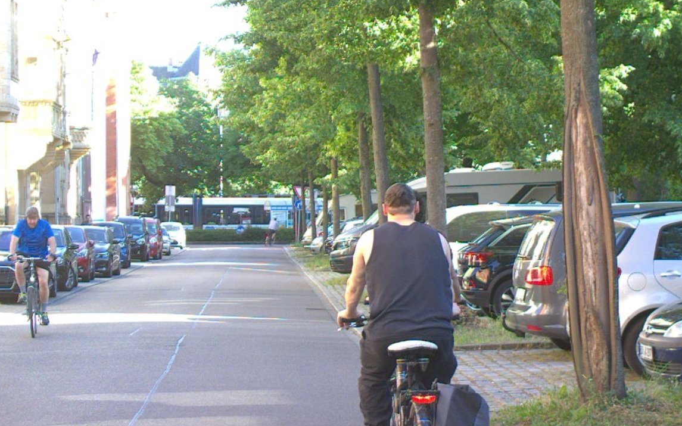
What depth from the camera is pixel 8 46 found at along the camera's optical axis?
54.1 metres

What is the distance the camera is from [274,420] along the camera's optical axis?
1592 cm

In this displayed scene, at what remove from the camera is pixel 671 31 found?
107ft

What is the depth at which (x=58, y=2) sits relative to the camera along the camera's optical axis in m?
65.4

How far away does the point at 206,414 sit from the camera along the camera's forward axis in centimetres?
1638

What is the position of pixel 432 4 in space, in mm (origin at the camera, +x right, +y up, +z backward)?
(1247, 2818, -27858)

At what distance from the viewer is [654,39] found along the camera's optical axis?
32.9 m

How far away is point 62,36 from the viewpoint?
6541 centimetres

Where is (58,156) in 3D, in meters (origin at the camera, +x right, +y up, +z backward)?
(-9.50, 1.88, -68.48)

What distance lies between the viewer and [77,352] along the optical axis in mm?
23383

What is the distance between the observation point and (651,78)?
34.4 metres

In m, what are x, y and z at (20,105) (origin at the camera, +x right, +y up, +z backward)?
(-8.53, 2.85, -54.14)
